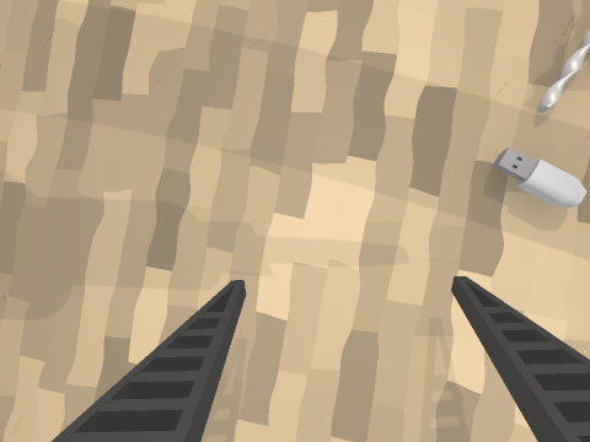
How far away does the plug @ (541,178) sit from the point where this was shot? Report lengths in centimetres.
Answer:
Around 10.8cm
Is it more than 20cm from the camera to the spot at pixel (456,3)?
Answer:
Nope
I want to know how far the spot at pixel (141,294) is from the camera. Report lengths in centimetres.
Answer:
Around 15.2cm
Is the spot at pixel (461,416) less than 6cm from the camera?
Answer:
Nope
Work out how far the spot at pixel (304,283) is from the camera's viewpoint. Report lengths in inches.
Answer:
Around 5.4in
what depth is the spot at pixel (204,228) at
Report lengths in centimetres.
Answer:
Around 14.7cm
